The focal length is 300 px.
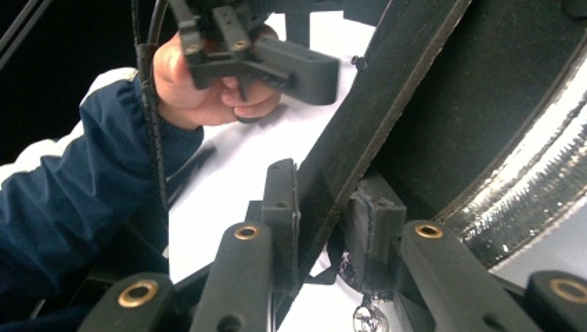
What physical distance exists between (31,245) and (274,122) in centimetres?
26.1

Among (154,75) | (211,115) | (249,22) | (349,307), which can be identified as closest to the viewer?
(349,307)

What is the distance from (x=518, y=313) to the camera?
0.152ft

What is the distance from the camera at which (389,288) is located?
2.96 inches

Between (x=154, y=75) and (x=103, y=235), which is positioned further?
(x=103, y=235)

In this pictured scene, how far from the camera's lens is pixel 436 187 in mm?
89

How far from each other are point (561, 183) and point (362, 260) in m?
0.05

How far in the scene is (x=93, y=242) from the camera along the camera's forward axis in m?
0.31

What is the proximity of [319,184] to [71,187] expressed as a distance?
0.937 feet

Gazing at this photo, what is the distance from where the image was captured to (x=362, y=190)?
81 mm

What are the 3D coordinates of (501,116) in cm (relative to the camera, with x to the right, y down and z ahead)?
(5.5, -1.3, 7.9)

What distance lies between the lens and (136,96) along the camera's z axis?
0.26 meters

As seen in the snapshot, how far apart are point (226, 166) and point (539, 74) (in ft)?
0.80

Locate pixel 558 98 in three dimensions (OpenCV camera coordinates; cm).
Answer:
(5.8, -1.5, 6.6)

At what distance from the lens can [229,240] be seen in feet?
0.22

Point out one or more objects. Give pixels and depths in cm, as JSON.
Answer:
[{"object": "oval black pan", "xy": [499, 90], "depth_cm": 8.1}]

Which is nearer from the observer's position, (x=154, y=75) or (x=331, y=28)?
(x=154, y=75)

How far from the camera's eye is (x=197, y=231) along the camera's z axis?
0.815 ft
